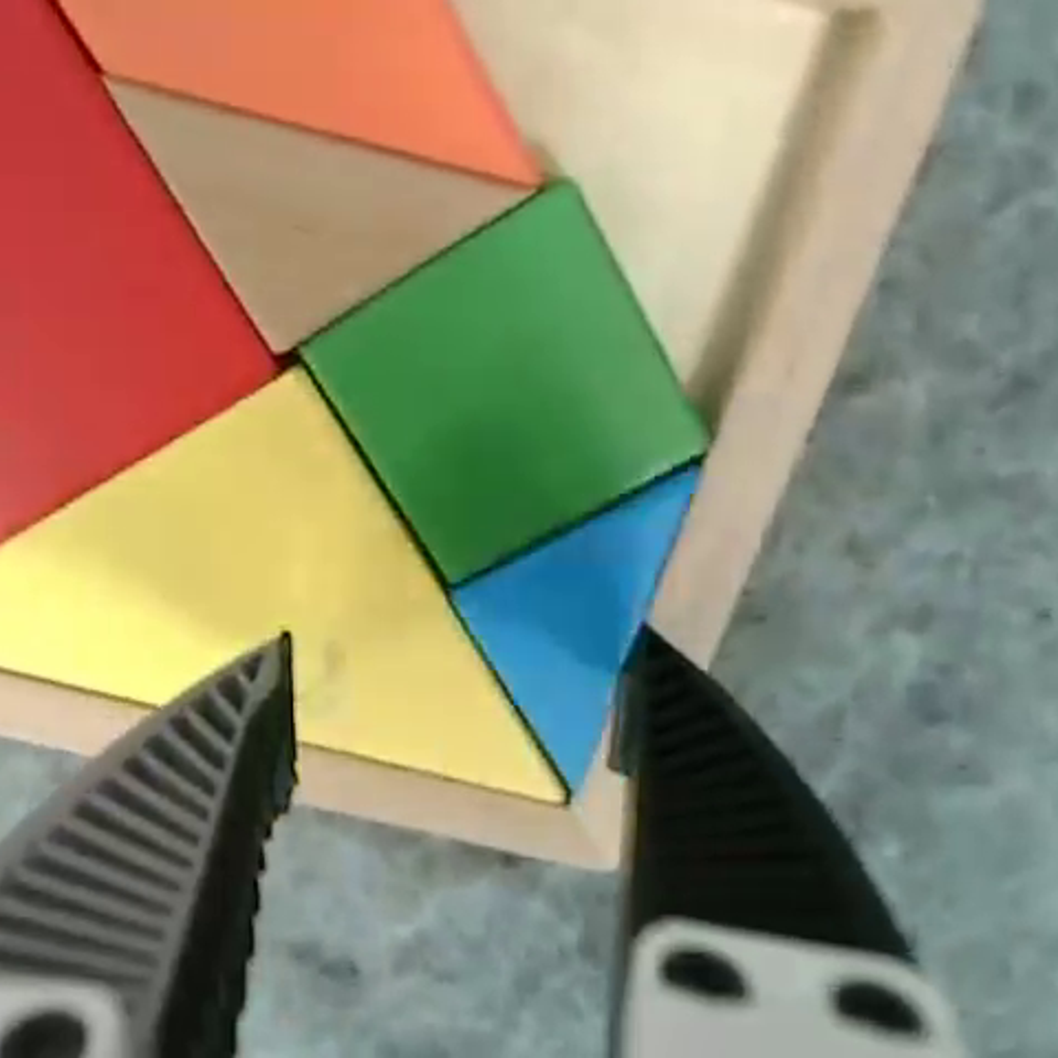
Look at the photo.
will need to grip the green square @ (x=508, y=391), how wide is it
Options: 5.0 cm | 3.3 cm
3.3 cm
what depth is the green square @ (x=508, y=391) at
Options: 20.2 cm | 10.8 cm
10.8 cm
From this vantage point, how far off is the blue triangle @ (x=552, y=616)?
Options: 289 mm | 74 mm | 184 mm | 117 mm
117 mm
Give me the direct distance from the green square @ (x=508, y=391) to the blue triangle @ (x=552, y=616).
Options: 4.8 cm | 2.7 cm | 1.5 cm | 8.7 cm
2.7 cm
